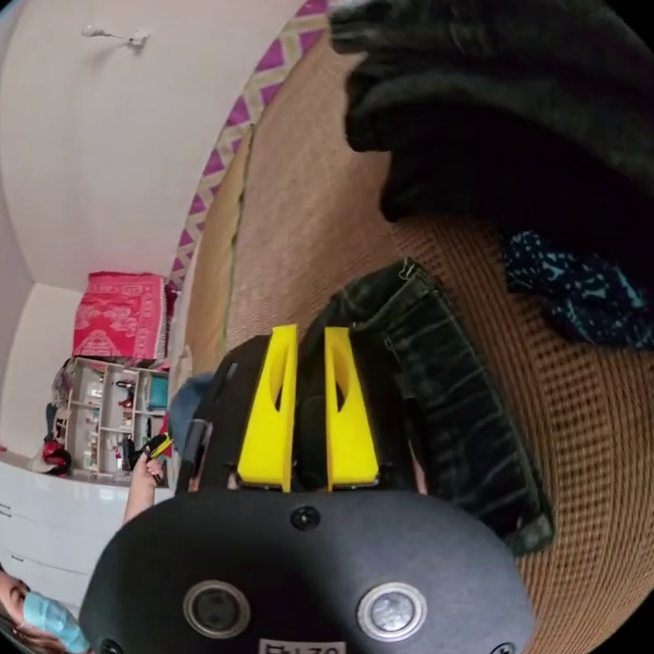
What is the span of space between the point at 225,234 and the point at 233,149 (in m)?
1.294

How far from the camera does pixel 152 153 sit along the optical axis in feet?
4.978

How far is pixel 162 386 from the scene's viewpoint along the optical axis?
2.975 metres

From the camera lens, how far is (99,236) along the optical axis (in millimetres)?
2057

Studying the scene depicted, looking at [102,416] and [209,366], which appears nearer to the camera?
[209,366]

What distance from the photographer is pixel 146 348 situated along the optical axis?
2.696 meters

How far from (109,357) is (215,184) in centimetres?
258.4

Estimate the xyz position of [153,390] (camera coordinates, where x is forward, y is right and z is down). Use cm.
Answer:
(289.2, -242.8, 88.6)

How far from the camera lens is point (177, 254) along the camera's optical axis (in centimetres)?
270.3

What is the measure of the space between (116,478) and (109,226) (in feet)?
10.213

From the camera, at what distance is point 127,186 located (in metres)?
1.692

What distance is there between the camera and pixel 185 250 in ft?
8.752

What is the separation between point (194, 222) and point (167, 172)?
671mm

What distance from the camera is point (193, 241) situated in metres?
2.572

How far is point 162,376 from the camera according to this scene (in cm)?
301.0

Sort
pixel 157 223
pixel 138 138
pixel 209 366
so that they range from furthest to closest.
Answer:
pixel 157 223 > pixel 138 138 > pixel 209 366

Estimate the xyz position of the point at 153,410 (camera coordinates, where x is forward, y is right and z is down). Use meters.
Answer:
(2.824, -2.412, 1.161)

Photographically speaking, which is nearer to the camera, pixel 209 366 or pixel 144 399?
pixel 209 366

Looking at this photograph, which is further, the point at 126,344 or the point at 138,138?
the point at 126,344

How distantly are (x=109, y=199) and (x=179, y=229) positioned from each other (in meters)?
0.878

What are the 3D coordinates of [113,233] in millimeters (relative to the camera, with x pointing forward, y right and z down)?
(2102, -2469, -1111)

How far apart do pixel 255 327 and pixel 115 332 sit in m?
3.287

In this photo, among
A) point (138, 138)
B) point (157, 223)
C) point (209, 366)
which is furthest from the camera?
point (157, 223)
